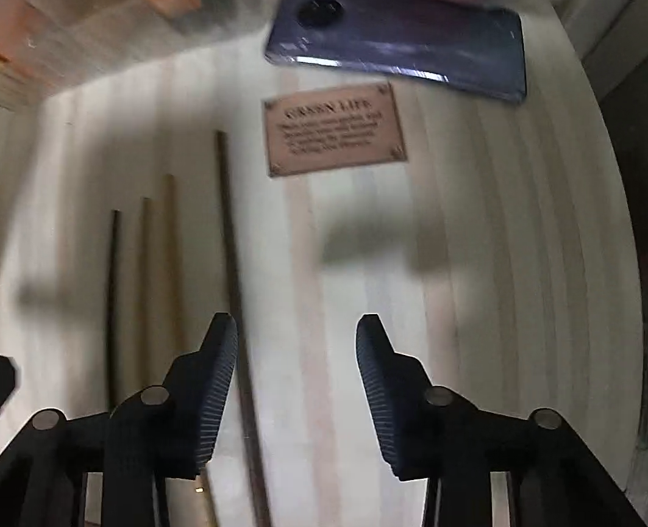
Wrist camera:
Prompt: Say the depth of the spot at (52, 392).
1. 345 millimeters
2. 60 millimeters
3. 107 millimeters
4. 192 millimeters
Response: 4. 192 millimeters

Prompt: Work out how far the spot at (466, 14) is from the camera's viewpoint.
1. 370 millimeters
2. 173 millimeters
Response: 2. 173 millimeters

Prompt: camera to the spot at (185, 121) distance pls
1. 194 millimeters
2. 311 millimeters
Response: 1. 194 millimeters

